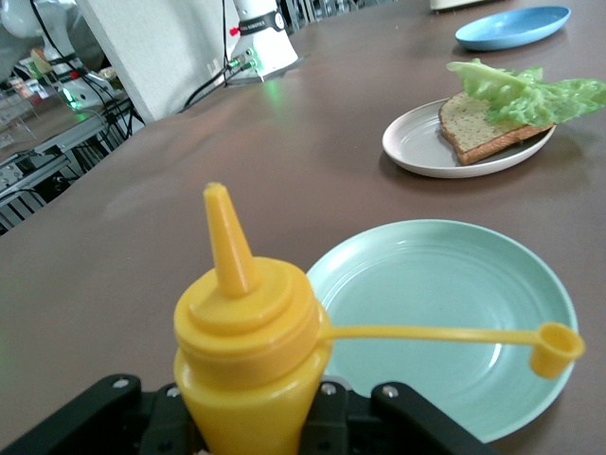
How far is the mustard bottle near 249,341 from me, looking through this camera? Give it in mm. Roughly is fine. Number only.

91

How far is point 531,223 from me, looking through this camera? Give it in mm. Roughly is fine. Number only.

334

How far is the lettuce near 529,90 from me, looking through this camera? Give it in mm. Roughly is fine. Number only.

405

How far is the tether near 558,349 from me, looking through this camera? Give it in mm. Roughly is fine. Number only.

136

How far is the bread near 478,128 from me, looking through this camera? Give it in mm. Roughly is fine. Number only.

436

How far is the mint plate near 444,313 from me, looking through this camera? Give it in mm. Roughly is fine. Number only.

281

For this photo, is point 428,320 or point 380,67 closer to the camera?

point 428,320

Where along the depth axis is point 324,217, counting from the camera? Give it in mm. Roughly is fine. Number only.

435

